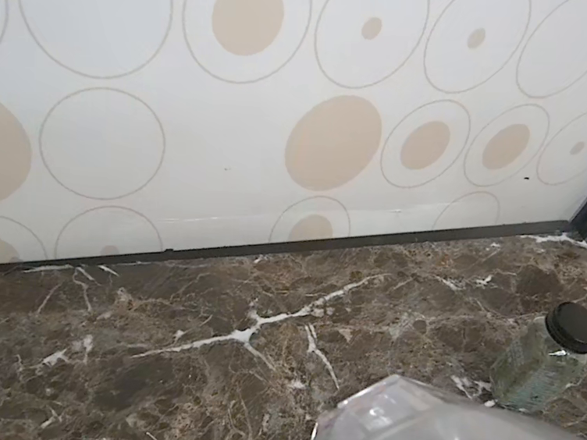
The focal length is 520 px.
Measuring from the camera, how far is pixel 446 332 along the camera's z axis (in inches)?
21.22

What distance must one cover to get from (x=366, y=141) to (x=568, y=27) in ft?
0.711

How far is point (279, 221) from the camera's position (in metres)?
0.597

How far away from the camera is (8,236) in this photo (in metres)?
0.486

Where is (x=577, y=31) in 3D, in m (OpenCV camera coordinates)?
(0.279, -0.168, 0.563)

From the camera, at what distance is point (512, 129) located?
0.626 metres

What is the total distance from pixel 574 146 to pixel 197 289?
49.5cm

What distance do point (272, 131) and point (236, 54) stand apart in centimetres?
8.3

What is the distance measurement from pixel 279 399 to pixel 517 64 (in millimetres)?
395

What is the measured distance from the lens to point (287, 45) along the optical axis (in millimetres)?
471

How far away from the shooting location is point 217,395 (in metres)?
0.426

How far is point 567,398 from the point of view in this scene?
20.28 inches

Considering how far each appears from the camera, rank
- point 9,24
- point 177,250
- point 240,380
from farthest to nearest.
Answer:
point 177,250
point 240,380
point 9,24

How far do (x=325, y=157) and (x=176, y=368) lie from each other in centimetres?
25.5

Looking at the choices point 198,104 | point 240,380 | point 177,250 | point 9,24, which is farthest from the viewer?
point 177,250

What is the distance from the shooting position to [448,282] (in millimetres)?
594

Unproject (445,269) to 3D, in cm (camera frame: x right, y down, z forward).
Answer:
(17.3, 5.7, 60.9)

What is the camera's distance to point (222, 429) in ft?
1.332

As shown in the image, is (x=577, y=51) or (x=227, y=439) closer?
(x=227, y=439)

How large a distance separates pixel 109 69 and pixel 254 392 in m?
0.271

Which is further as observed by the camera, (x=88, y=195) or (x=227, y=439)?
(x=88, y=195)

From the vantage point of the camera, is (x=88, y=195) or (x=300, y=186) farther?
(x=300, y=186)

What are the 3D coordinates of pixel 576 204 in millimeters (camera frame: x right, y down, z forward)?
(396, -15, 764)
